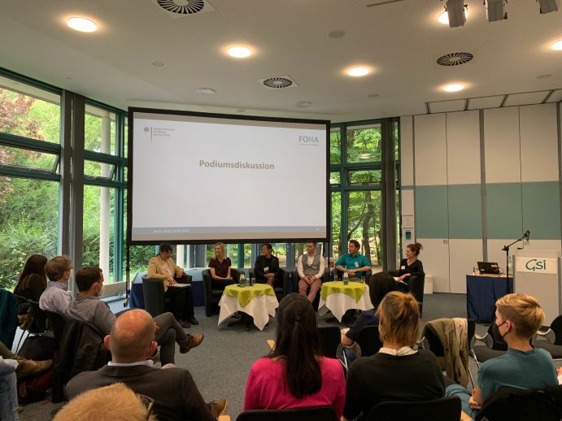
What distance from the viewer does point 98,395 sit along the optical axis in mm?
811

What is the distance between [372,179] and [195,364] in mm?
6234

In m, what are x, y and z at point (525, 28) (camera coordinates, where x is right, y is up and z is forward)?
(2.85, 2.13, 4.71)

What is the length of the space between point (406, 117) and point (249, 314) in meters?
5.81

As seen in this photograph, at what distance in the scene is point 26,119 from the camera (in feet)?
20.4

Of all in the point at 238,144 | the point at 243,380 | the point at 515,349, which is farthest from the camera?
the point at 238,144

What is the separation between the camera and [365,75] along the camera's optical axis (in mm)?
6289

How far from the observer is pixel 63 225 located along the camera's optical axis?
6773mm

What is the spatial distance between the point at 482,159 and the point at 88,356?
26.9 feet

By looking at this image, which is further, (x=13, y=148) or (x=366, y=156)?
(x=366, y=156)

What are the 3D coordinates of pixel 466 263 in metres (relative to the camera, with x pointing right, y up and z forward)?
(3.92, -1.13, 8.54)

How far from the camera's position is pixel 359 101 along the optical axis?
7.69 meters

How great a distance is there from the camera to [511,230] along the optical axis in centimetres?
827

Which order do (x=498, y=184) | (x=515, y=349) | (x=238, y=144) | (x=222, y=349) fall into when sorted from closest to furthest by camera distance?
(x=515, y=349) → (x=222, y=349) → (x=238, y=144) → (x=498, y=184)

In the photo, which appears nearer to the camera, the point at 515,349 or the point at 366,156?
the point at 515,349

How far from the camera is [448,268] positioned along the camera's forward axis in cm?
866

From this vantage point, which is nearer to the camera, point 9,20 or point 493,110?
point 9,20

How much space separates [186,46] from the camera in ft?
17.0

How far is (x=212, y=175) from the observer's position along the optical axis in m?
5.78

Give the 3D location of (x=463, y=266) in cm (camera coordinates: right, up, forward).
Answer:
(387, -118, 855)

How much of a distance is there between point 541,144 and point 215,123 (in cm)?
657

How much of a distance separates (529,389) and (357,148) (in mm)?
8057

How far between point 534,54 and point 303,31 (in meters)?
3.29
